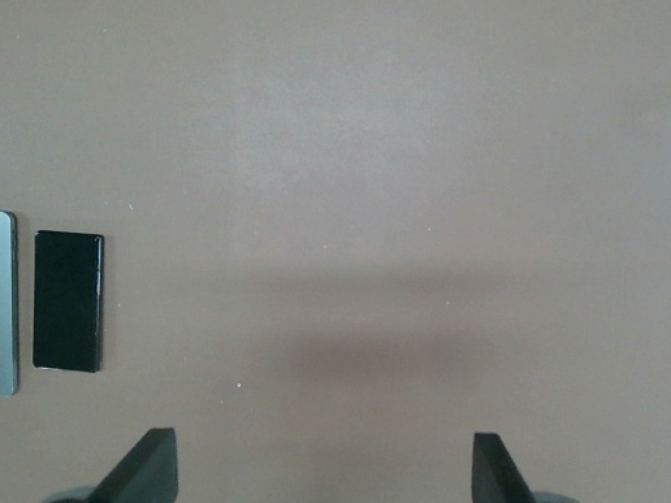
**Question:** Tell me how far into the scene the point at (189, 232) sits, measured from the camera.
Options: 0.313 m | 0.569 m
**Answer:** 0.569 m

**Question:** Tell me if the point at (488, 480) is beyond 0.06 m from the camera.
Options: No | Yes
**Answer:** Yes

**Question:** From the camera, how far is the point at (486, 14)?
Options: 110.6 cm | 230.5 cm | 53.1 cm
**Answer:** 53.1 cm

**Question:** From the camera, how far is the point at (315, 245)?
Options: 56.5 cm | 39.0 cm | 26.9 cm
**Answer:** 56.5 cm

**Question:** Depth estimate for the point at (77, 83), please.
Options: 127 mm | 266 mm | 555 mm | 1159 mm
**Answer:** 555 mm

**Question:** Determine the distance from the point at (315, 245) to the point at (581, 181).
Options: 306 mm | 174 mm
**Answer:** 306 mm

